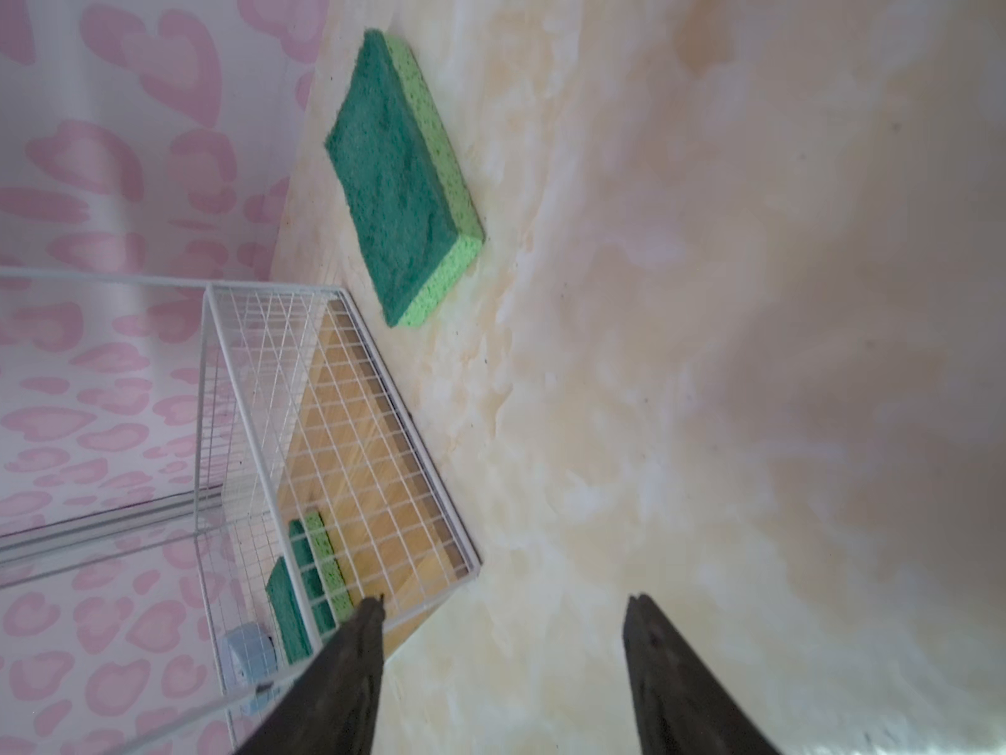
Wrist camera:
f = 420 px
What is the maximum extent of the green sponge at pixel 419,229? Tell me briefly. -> It comes to about 12.3 cm.
